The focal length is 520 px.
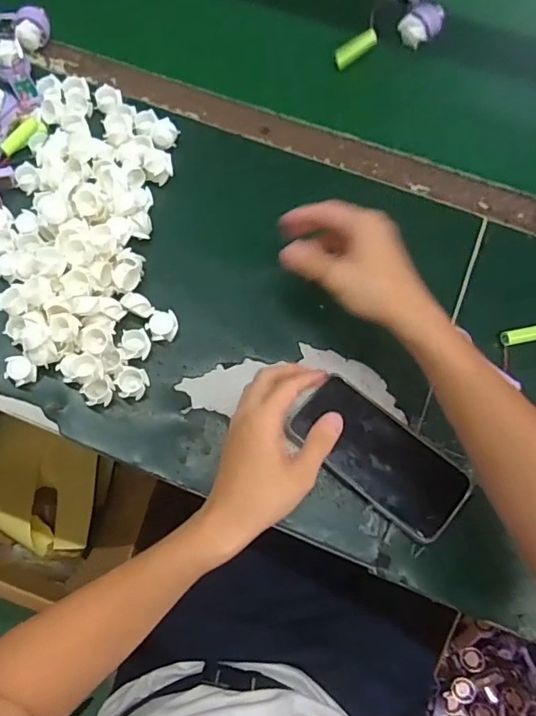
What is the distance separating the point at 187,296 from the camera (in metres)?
0.541

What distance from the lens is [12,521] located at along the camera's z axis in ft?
3.075

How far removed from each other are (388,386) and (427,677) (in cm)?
33.1

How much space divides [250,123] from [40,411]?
40.3cm

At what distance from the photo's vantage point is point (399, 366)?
540 millimetres

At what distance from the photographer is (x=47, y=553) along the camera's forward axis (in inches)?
37.30

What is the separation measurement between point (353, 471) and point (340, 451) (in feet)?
0.072

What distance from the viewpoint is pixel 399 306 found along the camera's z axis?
1.467 feet

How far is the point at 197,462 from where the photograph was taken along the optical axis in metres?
0.494

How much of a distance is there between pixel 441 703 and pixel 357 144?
0.933 metres

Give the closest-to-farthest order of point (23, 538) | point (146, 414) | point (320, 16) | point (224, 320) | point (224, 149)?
1. point (146, 414)
2. point (224, 320)
3. point (224, 149)
4. point (320, 16)
5. point (23, 538)

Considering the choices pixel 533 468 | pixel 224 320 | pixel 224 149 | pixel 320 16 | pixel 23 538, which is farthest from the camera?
pixel 23 538

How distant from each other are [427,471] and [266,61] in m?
0.571

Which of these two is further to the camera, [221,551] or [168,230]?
[168,230]

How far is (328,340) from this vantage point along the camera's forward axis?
55.3 cm

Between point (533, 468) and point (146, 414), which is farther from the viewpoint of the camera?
point (146, 414)

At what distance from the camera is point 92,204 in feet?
1.713

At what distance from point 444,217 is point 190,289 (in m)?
0.292

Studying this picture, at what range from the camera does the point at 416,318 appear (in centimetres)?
44.5

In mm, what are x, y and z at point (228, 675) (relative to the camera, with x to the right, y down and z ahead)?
(-40, 315, 485)

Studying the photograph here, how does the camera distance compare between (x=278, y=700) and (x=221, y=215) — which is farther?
(x=221, y=215)

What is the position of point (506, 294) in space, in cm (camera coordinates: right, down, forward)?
(24.2, -6.1, 59.6)

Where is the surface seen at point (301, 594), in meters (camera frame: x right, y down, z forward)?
(0.035, 0.262, 0.560)
